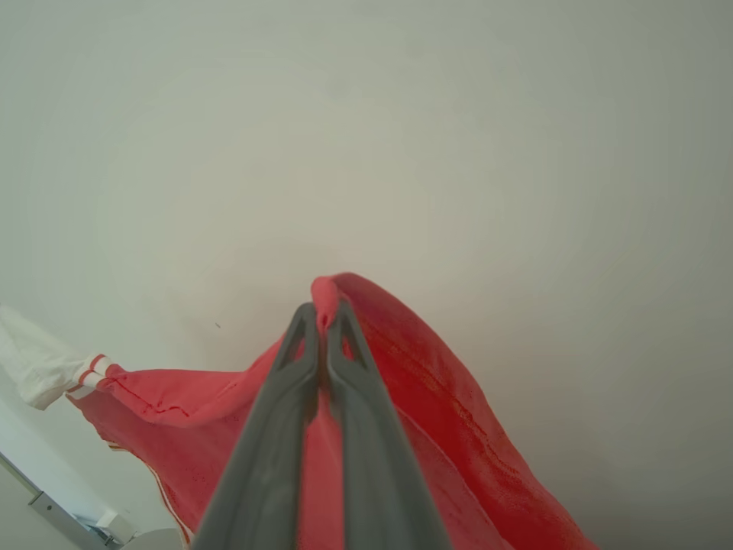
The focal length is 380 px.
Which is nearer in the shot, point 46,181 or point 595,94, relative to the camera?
point 595,94

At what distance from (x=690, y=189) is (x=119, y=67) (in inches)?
18.91

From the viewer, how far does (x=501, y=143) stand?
0.25m

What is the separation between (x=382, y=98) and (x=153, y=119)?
243mm

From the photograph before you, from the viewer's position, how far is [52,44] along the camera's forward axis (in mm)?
381

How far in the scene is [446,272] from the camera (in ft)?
0.99

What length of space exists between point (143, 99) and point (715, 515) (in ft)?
2.04

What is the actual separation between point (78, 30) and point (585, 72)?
465 millimetres

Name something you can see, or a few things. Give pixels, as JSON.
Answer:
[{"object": "red knitted garment", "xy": [430, 398]}, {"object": "white sleeve", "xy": [28, 359]}]

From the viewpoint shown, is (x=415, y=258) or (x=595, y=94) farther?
(x=415, y=258)

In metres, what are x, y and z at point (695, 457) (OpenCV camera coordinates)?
(0.251, 0.139, 0.281)

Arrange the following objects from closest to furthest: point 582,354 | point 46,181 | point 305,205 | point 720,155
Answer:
point 720,155, point 582,354, point 305,205, point 46,181

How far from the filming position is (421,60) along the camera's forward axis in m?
0.25

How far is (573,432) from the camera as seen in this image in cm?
31.3

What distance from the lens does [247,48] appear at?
288 mm

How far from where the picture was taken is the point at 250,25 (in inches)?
11.11

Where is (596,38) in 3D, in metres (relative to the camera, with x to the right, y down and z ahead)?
(0.124, -0.127, 0.214)

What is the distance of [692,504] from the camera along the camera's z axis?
295mm
